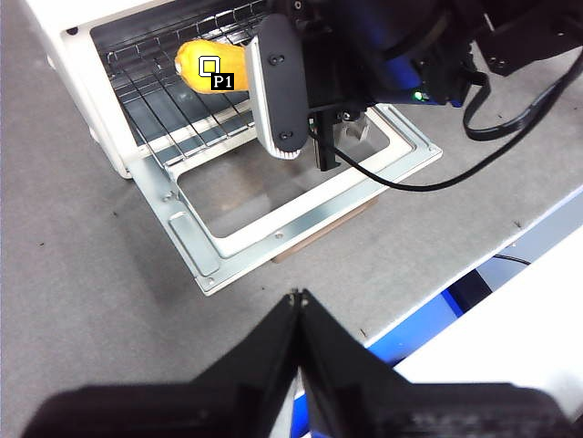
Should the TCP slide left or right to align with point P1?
left
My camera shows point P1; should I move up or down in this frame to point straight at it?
up
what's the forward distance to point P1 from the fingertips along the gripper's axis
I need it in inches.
8.3 inches
